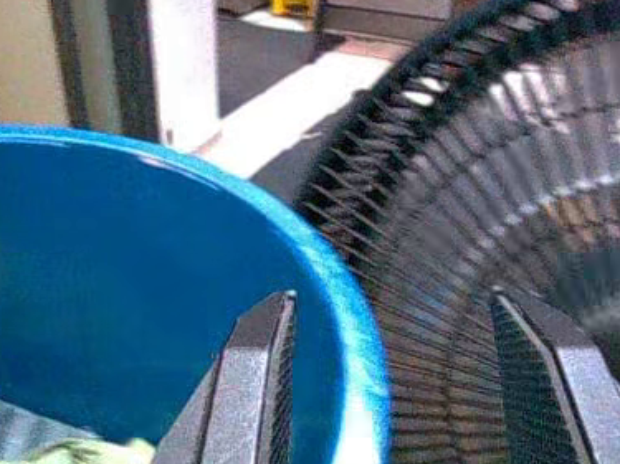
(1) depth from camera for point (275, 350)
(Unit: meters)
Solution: 0.089
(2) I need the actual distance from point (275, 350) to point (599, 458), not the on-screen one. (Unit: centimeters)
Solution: 4.0
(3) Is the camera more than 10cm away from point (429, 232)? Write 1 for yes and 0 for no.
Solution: 1
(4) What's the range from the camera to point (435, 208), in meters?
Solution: 0.289
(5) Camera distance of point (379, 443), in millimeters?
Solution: 176
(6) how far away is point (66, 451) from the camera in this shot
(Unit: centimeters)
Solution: 34.1
